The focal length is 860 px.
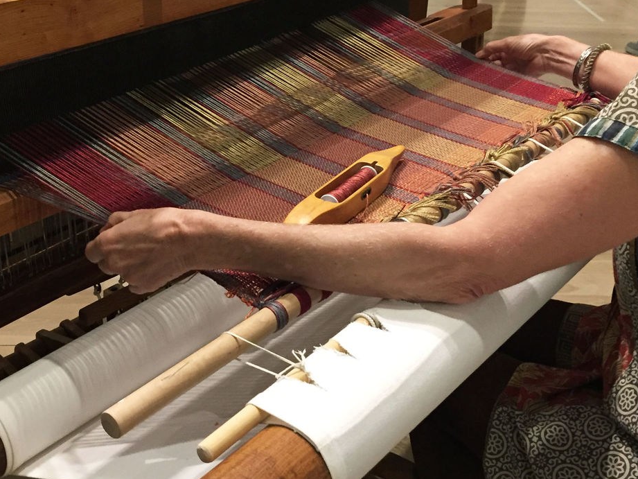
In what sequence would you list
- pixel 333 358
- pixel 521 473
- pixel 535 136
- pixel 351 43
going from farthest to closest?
1. pixel 351 43
2. pixel 535 136
3. pixel 521 473
4. pixel 333 358

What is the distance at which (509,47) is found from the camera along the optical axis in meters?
1.76

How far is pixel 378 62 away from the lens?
1.66 m

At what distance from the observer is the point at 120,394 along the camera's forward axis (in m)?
1.02

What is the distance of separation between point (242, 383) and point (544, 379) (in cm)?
41

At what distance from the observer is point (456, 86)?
1.65 m

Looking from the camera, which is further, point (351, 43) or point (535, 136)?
point (351, 43)

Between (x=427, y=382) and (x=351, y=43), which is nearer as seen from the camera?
(x=427, y=382)

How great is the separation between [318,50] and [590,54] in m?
0.48

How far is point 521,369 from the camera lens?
1199 mm

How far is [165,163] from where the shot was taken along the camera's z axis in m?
1.22

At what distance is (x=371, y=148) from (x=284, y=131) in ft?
0.47

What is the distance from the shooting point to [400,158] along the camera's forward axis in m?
1.32

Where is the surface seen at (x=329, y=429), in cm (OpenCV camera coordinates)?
(1, 17, 76)

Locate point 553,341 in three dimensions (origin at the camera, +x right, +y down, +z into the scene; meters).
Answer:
(0.37, 0.16, 1.39)

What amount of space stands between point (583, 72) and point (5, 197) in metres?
1.02

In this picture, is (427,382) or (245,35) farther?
(245,35)

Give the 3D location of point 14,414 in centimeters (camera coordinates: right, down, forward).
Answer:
(-33, 19, 91)

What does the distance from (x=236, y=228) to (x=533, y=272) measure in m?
0.32

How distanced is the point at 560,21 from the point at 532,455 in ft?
11.9

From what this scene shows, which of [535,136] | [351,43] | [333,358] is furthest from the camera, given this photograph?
[351,43]

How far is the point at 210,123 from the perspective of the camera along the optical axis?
52.7 inches

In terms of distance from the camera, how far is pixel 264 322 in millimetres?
914
